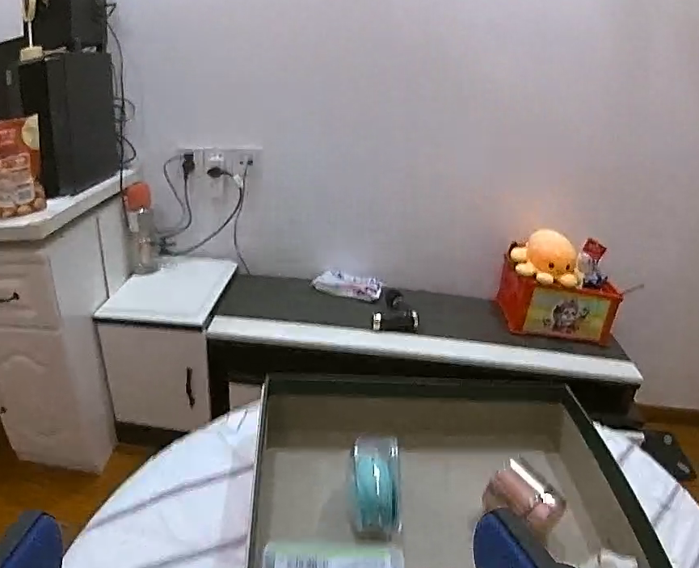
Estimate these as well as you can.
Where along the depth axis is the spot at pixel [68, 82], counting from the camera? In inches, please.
Estimated at 39.2 in.
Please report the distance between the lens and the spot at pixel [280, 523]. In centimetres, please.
It's 31.8 cm away.
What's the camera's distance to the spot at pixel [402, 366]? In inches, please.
About 46.4 in.
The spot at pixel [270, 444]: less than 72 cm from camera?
yes
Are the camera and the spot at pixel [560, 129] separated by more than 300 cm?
no
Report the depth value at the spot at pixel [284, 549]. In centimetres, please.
It's about 26.5 cm away.
